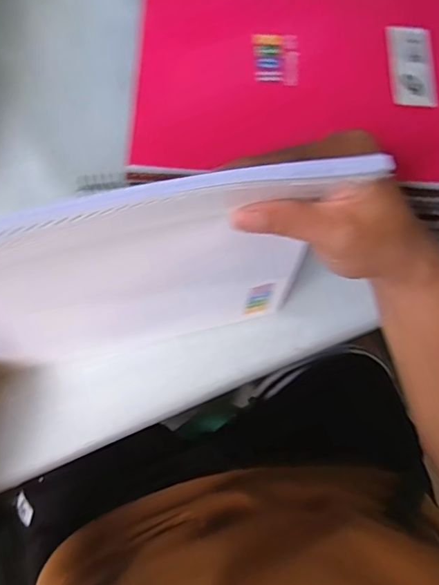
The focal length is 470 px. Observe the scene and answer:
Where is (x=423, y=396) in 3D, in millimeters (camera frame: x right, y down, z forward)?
(130, 69, 327)

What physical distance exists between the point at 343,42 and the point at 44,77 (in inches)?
10.30

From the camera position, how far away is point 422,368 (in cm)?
31.7

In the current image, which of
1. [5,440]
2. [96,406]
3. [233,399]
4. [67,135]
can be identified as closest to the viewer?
[5,440]

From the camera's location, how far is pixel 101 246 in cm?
37.2

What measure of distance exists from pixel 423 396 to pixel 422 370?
21 mm

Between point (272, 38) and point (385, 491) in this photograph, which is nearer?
point (272, 38)

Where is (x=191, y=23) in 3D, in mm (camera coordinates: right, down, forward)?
(-24, -204, 372)

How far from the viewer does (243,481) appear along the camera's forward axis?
433 mm

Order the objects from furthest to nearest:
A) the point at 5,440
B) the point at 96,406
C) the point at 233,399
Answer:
1. the point at 233,399
2. the point at 96,406
3. the point at 5,440

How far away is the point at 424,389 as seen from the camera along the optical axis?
32.4 cm

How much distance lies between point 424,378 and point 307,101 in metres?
0.211

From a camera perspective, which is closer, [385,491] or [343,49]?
[343,49]

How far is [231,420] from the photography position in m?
0.590

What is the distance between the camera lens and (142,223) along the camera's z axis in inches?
14.79

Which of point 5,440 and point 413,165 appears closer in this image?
point 5,440

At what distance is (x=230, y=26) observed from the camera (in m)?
0.373

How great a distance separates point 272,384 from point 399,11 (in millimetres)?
403

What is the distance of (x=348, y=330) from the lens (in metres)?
0.385

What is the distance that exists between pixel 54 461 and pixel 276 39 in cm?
36.1

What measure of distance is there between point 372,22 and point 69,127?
26.0 centimetres

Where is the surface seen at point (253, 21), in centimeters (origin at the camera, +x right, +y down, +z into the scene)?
(2.2, -20.4, 37.7)

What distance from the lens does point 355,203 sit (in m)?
0.250
